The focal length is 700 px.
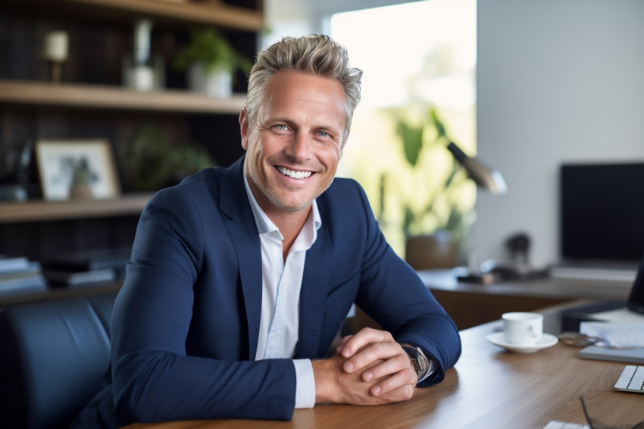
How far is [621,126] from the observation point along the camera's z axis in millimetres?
3531

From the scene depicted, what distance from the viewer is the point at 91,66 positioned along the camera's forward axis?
3529mm

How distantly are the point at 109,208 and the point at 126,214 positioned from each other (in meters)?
0.42

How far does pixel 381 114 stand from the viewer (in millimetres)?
4555

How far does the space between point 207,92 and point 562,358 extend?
2575mm

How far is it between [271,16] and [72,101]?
1556 millimetres

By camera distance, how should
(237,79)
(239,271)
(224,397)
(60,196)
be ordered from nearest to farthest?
(224,397) → (239,271) → (60,196) → (237,79)

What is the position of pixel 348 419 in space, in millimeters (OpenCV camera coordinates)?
(42, 323, 1104)

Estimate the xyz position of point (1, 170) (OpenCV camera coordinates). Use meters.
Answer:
(-1.45, -0.20, 3.16)

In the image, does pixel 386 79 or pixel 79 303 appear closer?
pixel 79 303

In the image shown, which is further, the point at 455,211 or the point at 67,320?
the point at 455,211

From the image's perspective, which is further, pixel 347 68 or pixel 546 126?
pixel 546 126

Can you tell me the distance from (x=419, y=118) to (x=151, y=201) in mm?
3158

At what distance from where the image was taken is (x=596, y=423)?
1035mm

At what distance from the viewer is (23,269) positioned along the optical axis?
2.89m

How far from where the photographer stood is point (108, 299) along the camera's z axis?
1.63 m

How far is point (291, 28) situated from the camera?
4.41 m

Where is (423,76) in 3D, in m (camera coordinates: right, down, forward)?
(0.63, -0.86, 4.36)

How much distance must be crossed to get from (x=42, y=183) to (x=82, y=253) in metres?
0.38

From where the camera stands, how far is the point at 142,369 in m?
1.16

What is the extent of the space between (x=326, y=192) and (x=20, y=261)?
1.73m

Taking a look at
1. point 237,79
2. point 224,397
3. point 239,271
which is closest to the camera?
point 224,397

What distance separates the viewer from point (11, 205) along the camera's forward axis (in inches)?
114
